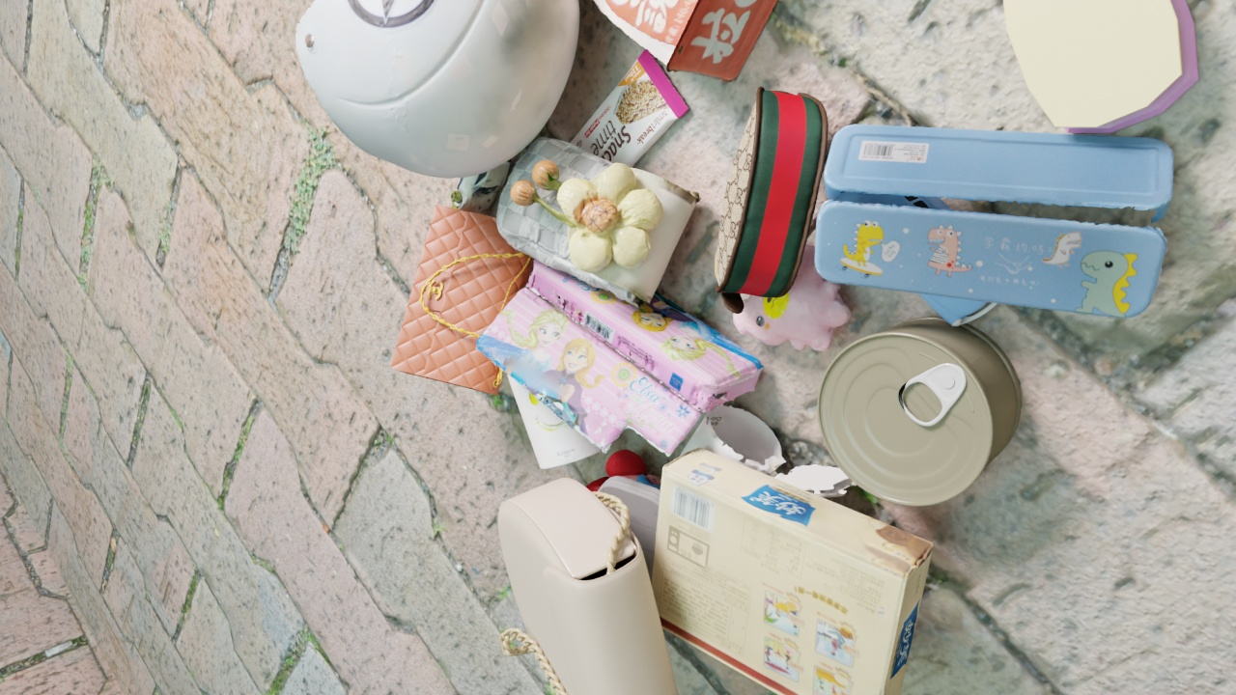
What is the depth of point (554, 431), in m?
0.851
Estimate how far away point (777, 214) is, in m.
0.649
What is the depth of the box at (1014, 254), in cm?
57.0
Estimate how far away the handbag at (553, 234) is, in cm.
77.3
